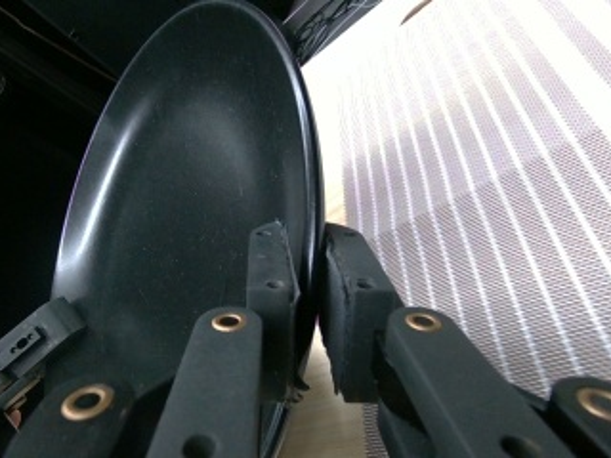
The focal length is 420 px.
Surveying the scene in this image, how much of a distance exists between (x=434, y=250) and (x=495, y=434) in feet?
0.669

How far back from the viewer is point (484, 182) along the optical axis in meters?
0.246

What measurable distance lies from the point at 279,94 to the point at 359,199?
177 mm

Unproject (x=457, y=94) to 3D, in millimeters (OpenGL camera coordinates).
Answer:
(104, 93, -296)

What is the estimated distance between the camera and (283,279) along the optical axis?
0.078 m

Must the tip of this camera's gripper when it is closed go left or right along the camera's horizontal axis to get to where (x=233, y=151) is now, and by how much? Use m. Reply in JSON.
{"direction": "left", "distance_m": 0.030}

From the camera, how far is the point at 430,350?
2.52 inches

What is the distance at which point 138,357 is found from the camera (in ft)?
0.622

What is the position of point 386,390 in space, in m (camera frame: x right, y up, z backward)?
(0.014, -0.028, -0.073)

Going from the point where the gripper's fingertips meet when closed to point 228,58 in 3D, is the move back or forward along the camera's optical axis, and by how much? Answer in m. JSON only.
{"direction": "forward", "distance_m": 0.066}

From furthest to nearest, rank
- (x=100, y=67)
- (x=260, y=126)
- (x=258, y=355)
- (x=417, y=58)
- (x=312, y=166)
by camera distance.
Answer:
(x=100, y=67) > (x=417, y=58) > (x=260, y=126) > (x=312, y=166) > (x=258, y=355)

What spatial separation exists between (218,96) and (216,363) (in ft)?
0.510

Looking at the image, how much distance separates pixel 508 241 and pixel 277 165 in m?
0.134

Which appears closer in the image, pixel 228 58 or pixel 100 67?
pixel 228 58

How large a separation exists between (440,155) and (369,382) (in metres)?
0.227

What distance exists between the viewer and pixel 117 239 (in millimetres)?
230

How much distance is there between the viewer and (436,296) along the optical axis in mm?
231

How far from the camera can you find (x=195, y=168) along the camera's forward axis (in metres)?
0.200

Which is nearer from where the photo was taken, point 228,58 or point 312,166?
point 312,166

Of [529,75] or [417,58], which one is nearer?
[529,75]

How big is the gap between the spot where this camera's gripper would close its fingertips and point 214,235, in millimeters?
78

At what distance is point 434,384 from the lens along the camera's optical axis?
0.057 meters

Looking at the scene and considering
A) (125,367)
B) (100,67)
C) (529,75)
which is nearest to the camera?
(125,367)

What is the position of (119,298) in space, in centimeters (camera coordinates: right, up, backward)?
(-10.0, -3.8, -21.5)

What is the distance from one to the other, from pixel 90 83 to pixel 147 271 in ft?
5.156

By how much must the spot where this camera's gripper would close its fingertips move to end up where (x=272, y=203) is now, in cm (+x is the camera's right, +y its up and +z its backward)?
(-1.1, 1.6, -4.2)

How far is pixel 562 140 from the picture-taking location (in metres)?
0.226
